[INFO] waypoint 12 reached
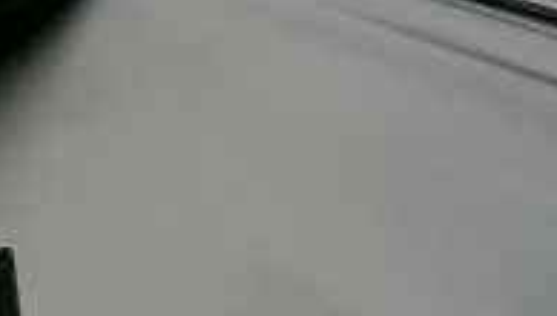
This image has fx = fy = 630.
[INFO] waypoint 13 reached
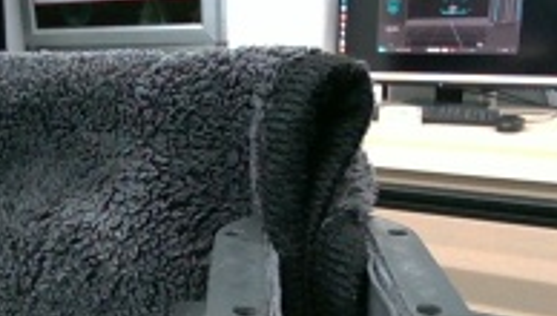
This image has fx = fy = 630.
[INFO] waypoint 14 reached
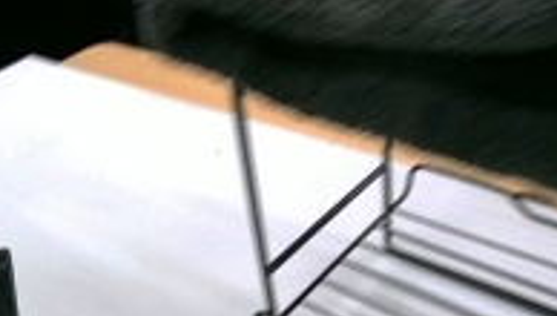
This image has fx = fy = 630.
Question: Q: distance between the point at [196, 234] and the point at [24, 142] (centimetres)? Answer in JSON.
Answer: {"estimate_cm": 22.7}

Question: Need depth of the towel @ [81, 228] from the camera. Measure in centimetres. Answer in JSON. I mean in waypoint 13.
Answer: {"estimate_cm": 11.6}

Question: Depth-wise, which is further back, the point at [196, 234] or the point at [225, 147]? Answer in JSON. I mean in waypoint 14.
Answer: {"estimate": "point at [225, 147]"}

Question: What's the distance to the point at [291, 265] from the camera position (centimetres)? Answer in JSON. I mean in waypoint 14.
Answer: {"estimate_cm": 37.7}

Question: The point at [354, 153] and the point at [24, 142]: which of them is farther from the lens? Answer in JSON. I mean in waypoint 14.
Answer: {"estimate": "point at [24, 142]"}

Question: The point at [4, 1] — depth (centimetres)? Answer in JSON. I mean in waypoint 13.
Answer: {"estimate_cm": 146.4}

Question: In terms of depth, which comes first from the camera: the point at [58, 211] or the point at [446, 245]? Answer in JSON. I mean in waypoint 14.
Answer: {"estimate": "point at [446, 245]"}

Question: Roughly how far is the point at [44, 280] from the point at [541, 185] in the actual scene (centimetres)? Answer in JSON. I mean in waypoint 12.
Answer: {"estimate_cm": 14.7}

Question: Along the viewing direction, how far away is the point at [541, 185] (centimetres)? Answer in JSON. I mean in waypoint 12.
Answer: {"estimate_cm": 17.1}

